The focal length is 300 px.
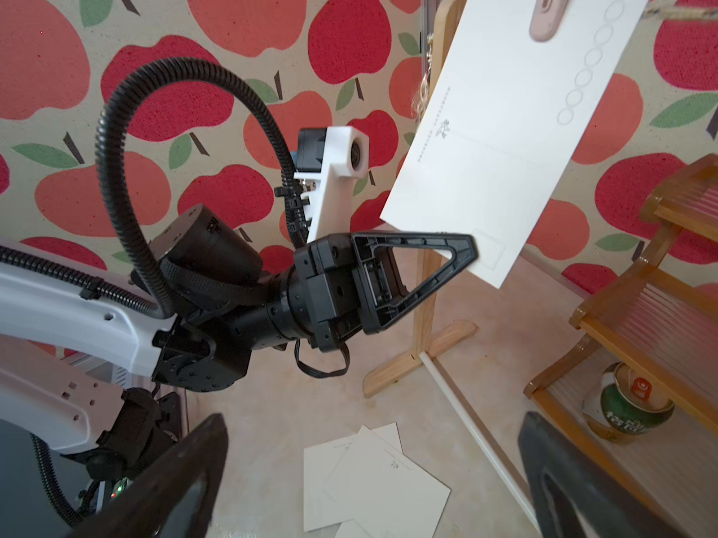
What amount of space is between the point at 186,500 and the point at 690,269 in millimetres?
639

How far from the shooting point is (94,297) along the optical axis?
0.22 meters

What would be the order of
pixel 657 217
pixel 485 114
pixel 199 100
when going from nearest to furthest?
pixel 485 114
pixel 657 217
pixel 199 100

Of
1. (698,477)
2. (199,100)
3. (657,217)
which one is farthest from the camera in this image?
(199,100)

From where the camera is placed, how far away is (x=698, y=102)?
354mm

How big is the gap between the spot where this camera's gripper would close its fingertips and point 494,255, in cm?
13.0

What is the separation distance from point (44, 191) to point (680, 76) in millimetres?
942

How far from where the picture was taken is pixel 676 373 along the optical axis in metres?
0.30

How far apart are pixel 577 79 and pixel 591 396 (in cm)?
38.7

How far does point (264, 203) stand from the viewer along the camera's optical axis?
0.69 m

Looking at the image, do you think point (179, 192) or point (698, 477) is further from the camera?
point (179, 192)

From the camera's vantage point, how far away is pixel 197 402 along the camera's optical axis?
0.55 meters

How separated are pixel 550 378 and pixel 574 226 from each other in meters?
0.28

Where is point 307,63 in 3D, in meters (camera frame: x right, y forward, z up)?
(-0.098, 0.577, 0.372)

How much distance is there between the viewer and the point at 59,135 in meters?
0.48

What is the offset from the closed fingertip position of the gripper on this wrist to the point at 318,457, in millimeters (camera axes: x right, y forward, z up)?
(-62, 357, -210)

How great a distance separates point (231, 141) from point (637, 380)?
711 millimetres

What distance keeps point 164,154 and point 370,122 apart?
43.0 cm

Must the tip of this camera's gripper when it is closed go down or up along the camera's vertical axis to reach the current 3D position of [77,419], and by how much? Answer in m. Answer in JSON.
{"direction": "down", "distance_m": 0.099}

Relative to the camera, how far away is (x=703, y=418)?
26.9cm

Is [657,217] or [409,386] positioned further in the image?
[409,386]

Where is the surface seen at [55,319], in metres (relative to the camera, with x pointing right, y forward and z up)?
(-0.207, 0.216, -0.032)

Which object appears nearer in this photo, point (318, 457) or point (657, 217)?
point (657, 217)

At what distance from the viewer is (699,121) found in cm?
36.1

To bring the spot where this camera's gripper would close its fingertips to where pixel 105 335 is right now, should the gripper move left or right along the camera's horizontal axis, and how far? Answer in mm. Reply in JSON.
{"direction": "left", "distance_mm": 184}

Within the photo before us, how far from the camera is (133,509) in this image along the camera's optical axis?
0.218 ft

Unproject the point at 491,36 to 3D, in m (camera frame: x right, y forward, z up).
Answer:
(0.081, 0.176, 0.132)
